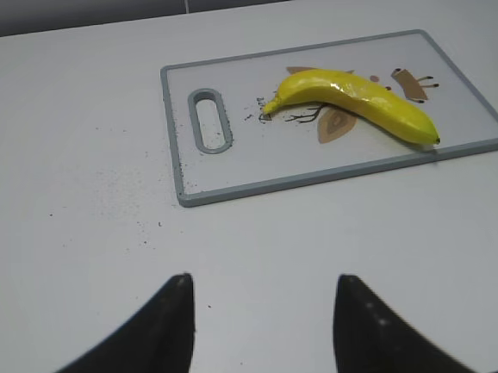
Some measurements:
fingertips to the board at (237, 172) along approach axis	29.7 centimetres
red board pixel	not found
horizontal and vertical end effector correction for the banana at (358, 96)	right 10.2 centimetres, up 1.4 centimetres
